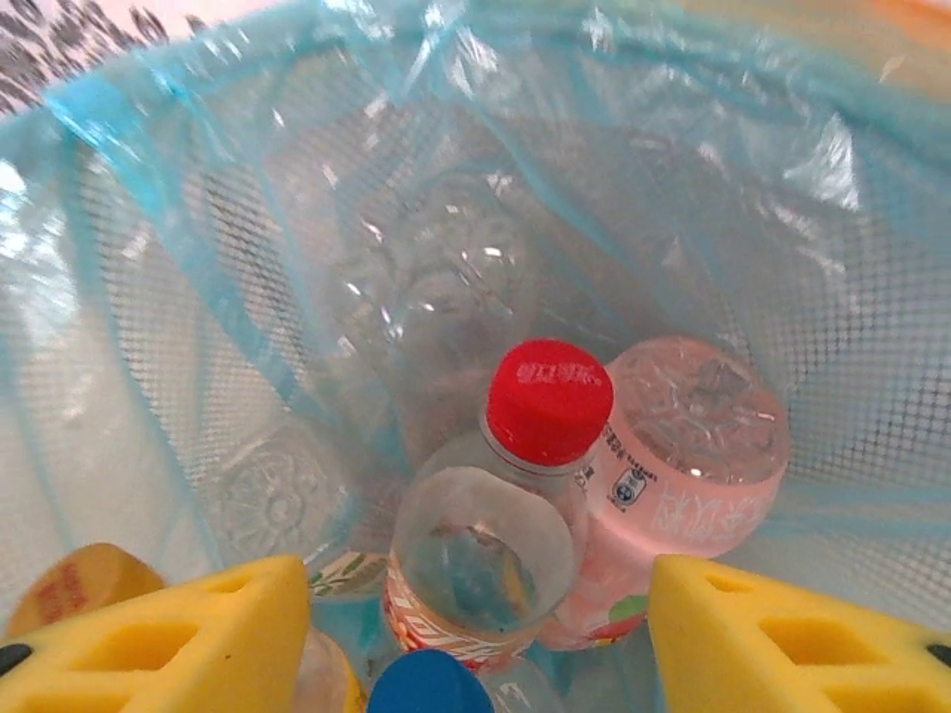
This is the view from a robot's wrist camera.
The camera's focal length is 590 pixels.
If someone looked at this image through the back of the sheet, on which side of the red-capped bottle at x=550, y=404 would they see the pink bottle at x=693, y=459, left or right?
A) left B) right
A
A mislabeled point sits on the pink bottle at x=693, y=459 although it was supposed to mark the red-capped bottle at x=550, y=404. Is the mistake an offset to the right or left?
A) left B) right
B
